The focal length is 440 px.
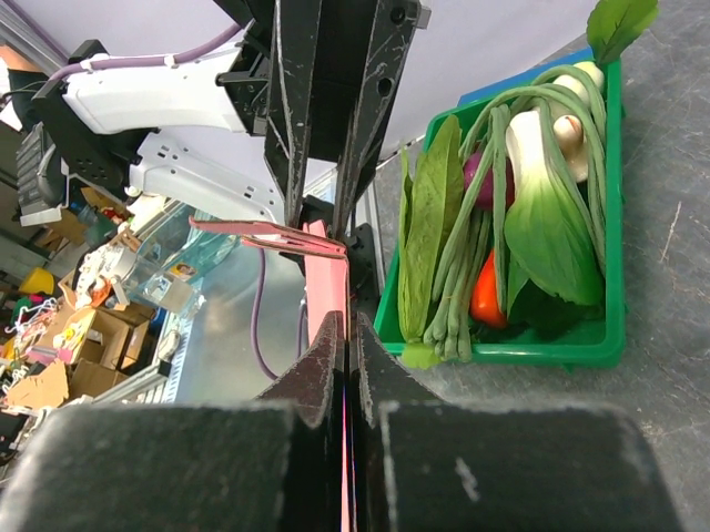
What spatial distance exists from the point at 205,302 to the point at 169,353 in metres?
0.124

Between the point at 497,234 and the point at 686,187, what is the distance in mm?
184

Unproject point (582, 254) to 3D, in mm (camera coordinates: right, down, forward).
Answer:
(207, -11, 388)

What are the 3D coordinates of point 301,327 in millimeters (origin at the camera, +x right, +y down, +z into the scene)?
(-76, 89, 636)

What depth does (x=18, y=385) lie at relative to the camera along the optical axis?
2369 millimetres

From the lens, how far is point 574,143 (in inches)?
17.39

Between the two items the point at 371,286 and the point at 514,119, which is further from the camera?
the point at 371,286

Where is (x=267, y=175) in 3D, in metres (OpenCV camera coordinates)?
(-0.170, -0.182, 0.868)

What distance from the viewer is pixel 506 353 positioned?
376mm

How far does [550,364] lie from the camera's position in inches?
14.94

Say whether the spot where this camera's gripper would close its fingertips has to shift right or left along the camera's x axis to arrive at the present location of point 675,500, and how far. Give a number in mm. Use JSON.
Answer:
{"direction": "right", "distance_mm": 24}

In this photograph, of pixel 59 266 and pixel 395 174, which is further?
pixel 59 266

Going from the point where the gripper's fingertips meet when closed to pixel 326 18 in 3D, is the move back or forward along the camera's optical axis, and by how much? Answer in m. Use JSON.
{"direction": "forward", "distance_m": 0.064}

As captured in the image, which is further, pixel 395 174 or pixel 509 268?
pixel 395 174

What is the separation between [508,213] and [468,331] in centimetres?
12.9

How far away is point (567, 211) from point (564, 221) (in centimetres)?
1.4

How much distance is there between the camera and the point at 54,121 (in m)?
0.410

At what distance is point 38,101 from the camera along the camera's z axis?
393 millimetres

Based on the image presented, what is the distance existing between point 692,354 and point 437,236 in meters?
0.247

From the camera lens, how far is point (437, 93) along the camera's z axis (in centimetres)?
75.1

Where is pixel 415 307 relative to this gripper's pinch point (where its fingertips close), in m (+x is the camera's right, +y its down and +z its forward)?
(0.070, 0.027, 0.326)

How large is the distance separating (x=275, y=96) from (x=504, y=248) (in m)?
0.285

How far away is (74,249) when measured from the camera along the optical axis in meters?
5.002

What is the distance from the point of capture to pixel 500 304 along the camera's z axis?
422 millimetres

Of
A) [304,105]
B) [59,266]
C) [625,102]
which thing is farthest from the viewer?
[59,266]

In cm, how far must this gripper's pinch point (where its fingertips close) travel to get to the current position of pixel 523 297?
29.0

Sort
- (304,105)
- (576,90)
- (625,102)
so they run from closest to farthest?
1. (304,105)
2. (576,90)
3. (625,102)
